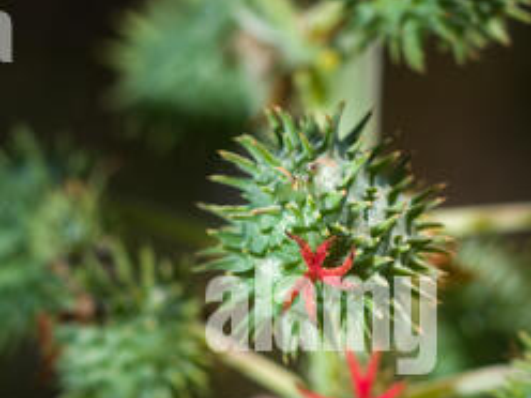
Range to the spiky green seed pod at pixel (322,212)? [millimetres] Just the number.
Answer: 173
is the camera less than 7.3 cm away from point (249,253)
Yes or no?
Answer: No
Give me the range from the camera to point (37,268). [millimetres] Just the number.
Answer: 218
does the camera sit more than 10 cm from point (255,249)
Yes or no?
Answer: Yes
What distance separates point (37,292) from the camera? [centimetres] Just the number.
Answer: 21.7
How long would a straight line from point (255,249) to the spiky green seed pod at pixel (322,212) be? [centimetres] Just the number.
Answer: 0.8
